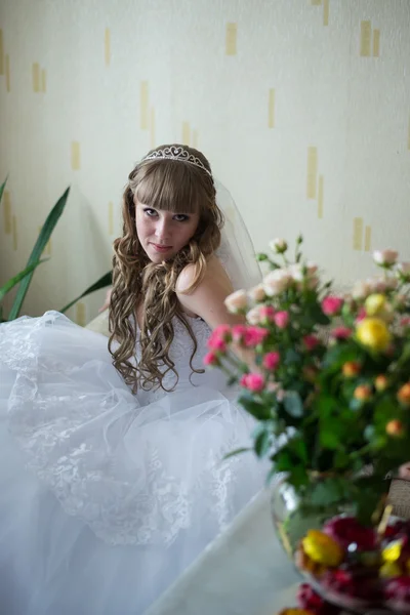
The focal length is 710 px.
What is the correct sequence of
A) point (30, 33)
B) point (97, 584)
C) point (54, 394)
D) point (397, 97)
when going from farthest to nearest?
point (30, 33)
point (397, 97)
point (54, 394)
point (97, 584)

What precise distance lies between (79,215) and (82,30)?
806 millimetres

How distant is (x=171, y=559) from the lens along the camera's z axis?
1.45m

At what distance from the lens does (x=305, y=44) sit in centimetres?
266

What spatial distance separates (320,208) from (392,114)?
0.44 meters

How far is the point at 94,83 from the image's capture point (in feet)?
10.2

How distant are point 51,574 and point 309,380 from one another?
2.70ft

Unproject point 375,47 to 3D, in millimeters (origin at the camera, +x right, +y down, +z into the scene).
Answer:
(612, -932, 2549)

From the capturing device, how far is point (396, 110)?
2566mm

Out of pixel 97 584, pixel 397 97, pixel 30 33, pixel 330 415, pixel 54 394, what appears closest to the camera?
pixel 330 415

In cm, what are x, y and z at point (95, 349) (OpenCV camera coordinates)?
(-31, 12, 203)

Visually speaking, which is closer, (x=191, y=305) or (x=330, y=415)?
(x=330, y=415)

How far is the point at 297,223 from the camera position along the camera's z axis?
9.28ft

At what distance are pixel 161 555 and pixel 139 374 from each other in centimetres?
62

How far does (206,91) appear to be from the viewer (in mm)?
2877

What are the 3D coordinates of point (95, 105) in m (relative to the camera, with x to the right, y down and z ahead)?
(-0.48, -0.89, 3.13)

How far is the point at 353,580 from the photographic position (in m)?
0.88

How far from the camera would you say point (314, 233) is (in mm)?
2801

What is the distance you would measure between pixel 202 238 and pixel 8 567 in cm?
98

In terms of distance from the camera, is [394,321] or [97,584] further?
[97,584]

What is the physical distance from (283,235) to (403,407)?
6.73 feet

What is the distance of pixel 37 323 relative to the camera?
79.4 inches

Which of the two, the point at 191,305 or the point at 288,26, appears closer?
the point at 191,305
